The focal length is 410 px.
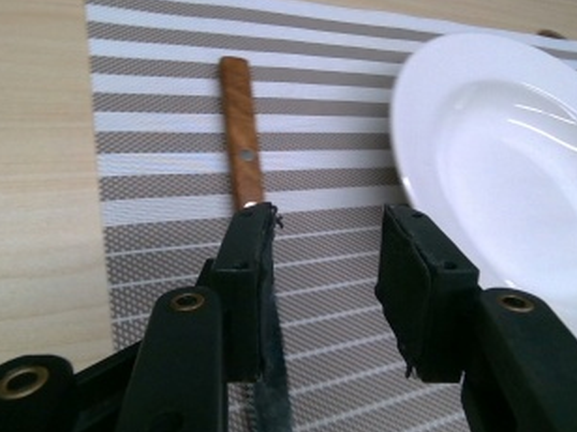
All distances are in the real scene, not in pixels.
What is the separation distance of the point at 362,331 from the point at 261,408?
2.09 inches

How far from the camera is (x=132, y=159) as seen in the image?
176mm

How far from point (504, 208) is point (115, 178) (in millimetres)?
201

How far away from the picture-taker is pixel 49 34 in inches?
7.60

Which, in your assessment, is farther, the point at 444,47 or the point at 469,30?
the point at 469,30

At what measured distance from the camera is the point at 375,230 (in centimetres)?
19.9

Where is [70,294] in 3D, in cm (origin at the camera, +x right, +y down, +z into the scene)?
(-7.8, 2.8, 14.6)

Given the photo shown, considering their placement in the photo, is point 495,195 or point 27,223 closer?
point 27,223

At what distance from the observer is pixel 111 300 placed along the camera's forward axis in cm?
14.9

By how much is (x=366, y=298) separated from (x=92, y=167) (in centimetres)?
13.0

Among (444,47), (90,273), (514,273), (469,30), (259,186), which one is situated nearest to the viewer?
(90,273)

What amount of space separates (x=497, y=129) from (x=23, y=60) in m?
0.257

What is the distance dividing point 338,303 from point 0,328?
0.124 m

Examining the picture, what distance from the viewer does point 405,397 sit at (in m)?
0.166

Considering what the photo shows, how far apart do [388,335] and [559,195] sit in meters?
0.153

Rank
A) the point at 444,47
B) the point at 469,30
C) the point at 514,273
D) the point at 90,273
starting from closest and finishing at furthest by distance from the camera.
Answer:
the point at 90,273, the point at 514,273, the point at 444,47, the point at 469,30

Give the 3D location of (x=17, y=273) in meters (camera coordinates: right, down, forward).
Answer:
(-0.096, 0.021, 0.144)

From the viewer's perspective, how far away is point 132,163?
176 millimetres

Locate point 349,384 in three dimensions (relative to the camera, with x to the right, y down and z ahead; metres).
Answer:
(0.024, 0.067, 0.161)

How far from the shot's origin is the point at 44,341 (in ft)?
0.450

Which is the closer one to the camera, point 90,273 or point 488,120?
point 90,273

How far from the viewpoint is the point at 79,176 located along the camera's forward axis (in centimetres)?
16.7

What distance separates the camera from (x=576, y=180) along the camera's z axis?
0.825 ft
